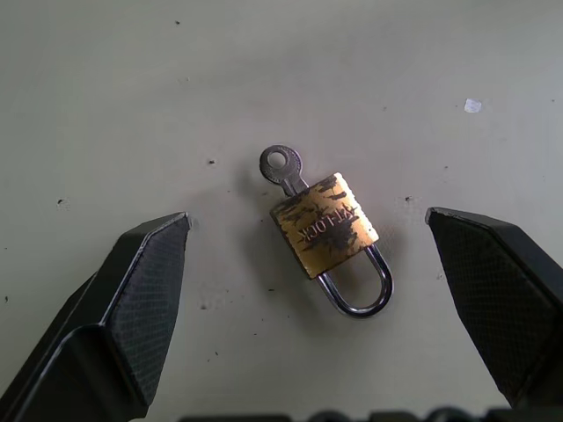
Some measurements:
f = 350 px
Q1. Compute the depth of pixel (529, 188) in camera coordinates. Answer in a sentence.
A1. The camera is separated from pixel (529, 188) by 12.2 cm.

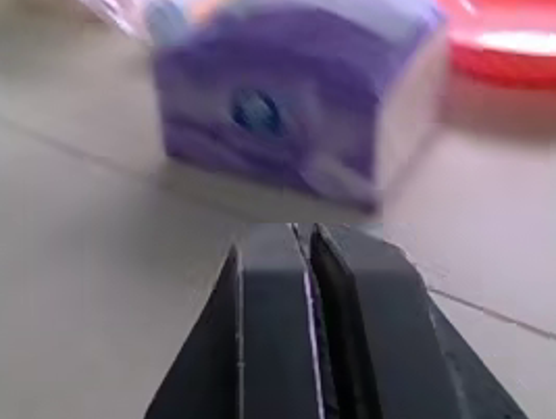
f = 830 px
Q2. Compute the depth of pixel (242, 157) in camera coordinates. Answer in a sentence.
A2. The camera is separated from pixel (242, 157) by 42.4 cm.

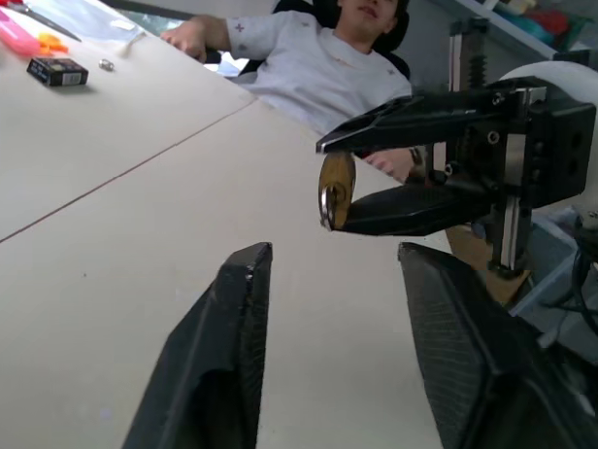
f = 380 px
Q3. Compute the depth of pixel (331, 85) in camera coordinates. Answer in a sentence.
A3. The camera is separated from pixel (331, 85) by 91.9 cm.

